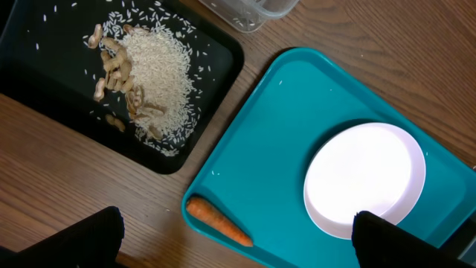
For the carrot to get to the black tray at pixel (45,78), it must be dragged across the image to the left.
Since the white plate at pixel (367,170) won't move, the black tray at pixel (45,78) must go to the right in the image to meet it.
Toward the black tray at pixel (45,78), the carrot must move in the image in this vertical direction: up.
If the robot picked up the teal tray at pixel (308,101), it would carry it to the black tray at pixel (45,78) by moving it to the left in the frame.
The vertical direction in the picture that takes the white plate at pixel (367,170) to the teal tray at pixel (308,101) is up.
